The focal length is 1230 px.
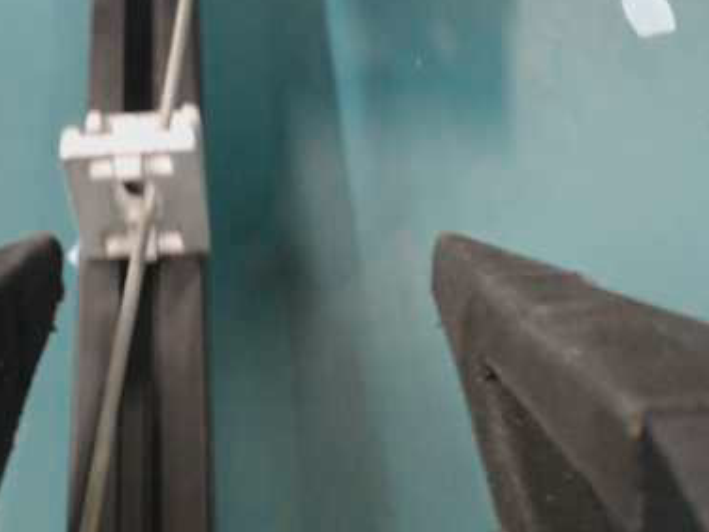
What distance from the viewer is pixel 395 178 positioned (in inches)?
9.64

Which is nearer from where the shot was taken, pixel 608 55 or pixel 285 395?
pixel 285 395

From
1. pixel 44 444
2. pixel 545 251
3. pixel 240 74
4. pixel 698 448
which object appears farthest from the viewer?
pixel 240 74

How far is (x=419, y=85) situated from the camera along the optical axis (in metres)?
0.259

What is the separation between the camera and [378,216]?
0.787ft

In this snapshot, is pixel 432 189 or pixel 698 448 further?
pixel 432 189

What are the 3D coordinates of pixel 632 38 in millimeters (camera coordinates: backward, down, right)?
(-267, -49, 60)

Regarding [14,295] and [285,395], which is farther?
[285,395]

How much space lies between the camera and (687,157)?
0.250m

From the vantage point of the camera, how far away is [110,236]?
184 millimetres

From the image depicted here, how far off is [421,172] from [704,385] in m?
0.157

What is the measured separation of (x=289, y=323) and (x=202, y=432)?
55mm

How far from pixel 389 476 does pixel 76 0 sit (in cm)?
13.1

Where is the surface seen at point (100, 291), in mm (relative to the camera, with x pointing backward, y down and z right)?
(-185, 4, -39)

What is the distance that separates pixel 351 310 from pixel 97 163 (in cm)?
7.3

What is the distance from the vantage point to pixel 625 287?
0.764 feet

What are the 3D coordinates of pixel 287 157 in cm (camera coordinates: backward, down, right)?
(-24.7, -2.2, -1.4)

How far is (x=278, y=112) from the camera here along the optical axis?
0.254 m

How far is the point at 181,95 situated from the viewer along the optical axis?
0.207 metres

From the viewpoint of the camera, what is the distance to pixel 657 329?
0.106 metres

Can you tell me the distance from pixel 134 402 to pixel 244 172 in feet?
0.254

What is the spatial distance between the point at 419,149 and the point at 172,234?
0.078 meters

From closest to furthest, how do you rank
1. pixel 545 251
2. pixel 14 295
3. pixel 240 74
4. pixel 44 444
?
pixel 14 295 → pixel 44 444 → pixel 545 251 → pixel 240 74
